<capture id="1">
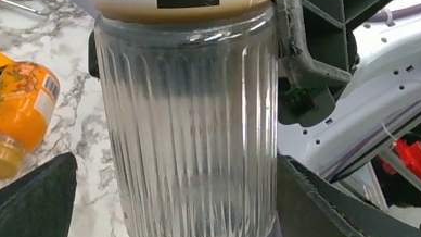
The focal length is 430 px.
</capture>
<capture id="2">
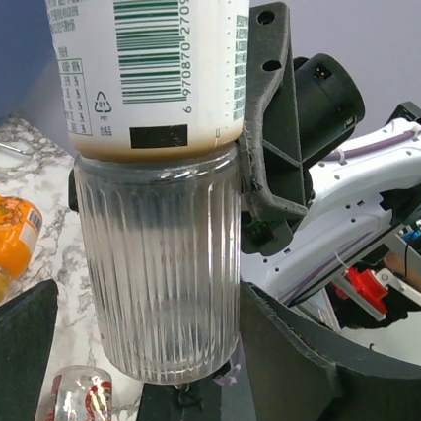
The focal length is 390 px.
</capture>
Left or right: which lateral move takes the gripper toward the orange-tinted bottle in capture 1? Left
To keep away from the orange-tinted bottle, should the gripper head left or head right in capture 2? Right
